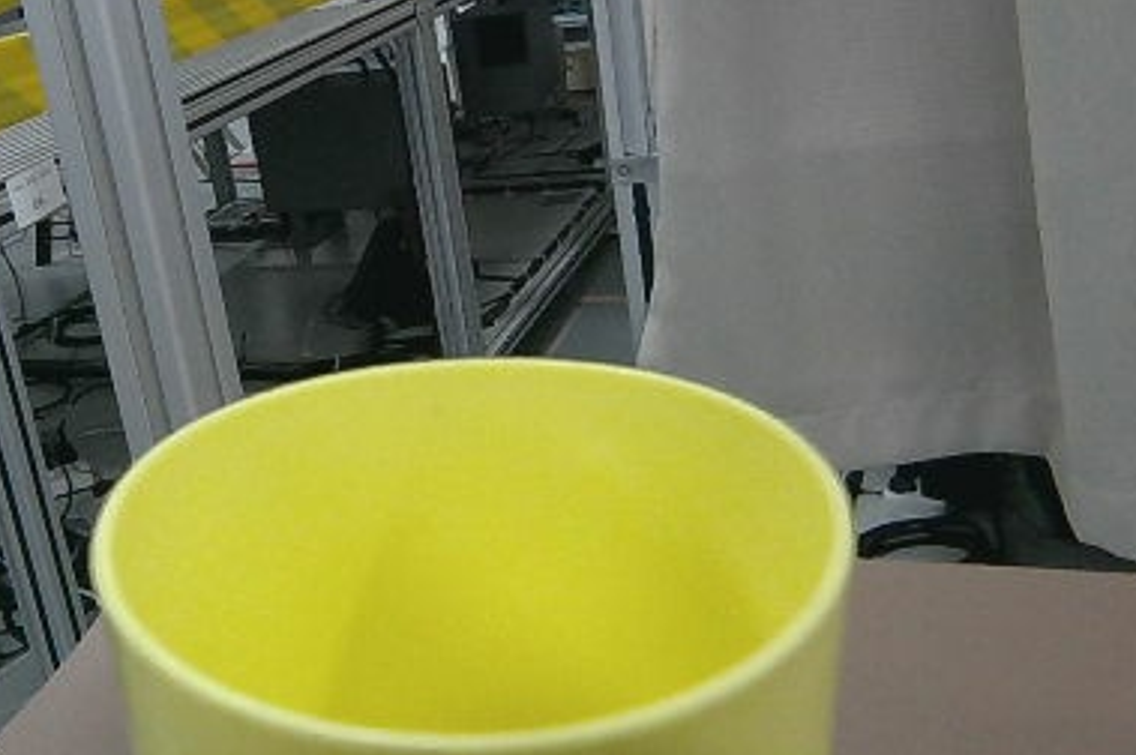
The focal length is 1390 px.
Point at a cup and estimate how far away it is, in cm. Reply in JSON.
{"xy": [481, 630], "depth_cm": 16.4}
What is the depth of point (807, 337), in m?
1.001
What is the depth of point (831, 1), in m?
0.939
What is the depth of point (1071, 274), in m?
0.840
